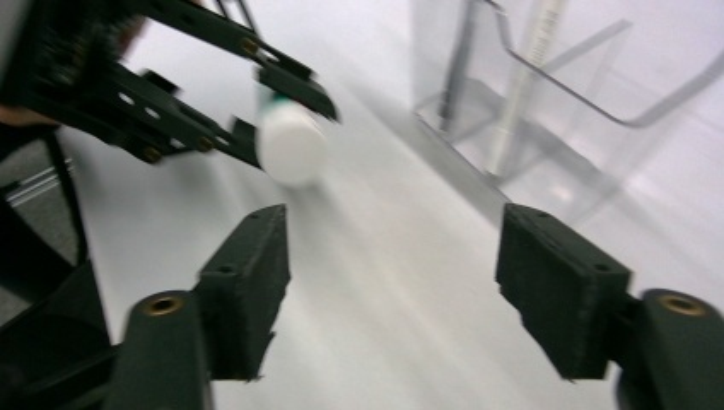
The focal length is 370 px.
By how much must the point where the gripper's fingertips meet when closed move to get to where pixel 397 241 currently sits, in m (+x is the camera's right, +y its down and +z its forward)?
(0.011, 0.014, 0.095)

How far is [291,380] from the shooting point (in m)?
0.175

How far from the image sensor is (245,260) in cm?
6.8

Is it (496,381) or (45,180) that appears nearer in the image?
(496,381)

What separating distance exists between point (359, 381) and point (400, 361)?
0.070 feet

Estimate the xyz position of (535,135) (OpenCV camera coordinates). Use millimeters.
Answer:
(77, -30, 163)

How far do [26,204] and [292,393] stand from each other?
1.361 metres

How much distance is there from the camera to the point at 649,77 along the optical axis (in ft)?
0.550

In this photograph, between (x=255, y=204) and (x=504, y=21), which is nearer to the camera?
(x=504, y=21)

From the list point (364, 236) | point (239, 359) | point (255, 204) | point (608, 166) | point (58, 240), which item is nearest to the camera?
point (239, 359)

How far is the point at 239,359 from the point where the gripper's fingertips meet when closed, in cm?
6.0

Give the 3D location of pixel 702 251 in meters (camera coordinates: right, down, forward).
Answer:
(0.172, 0.024, 0.186)

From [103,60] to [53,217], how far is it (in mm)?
1221

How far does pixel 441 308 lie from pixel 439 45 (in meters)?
0.134

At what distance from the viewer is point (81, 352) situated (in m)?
0.280

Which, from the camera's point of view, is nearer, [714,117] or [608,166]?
[608,166]

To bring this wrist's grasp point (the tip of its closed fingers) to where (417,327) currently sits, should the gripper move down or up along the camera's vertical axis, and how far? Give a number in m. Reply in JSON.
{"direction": "down", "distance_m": 0.053}

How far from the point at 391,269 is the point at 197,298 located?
0.144 metres

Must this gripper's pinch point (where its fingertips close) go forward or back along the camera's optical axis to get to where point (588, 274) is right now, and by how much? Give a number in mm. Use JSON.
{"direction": "back", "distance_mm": 47}

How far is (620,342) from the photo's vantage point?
0.213ft

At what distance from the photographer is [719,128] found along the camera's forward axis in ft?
0.733

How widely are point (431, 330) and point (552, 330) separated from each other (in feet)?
0.363

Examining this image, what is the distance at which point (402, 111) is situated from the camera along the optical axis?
0.856ft

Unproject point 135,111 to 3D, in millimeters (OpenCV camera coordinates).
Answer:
(-92, -38, 150)

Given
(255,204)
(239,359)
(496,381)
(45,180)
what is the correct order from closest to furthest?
(239,359) < (496,381) < (255,204) < (45,180)

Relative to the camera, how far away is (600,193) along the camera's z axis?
183 mm

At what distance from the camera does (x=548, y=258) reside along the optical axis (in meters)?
0.076
